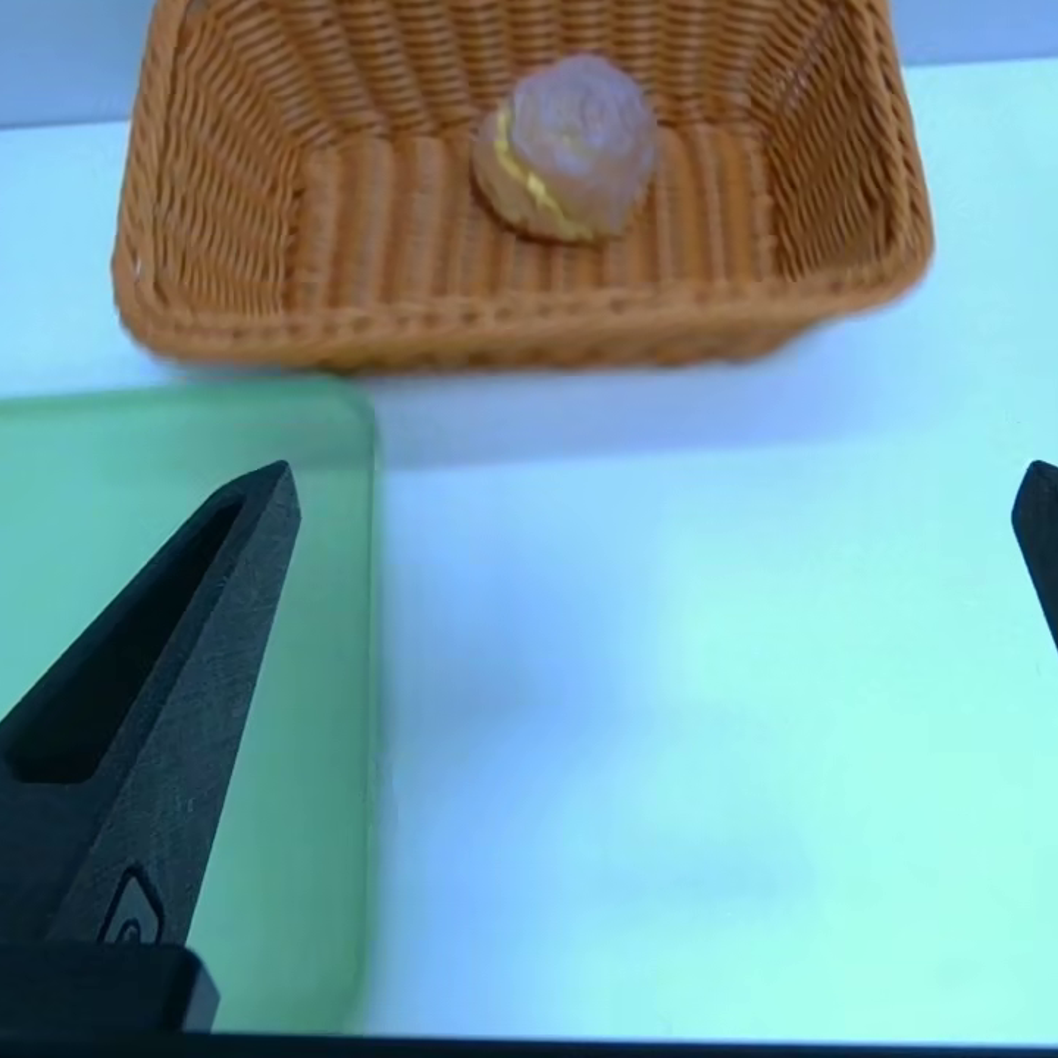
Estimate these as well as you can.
Q1. Please work out how wide the round bun is.
A1. 8.0 centimetres

Q2. In this picture, how far from the camera is the round bun?
A2. 39.4 centimetres

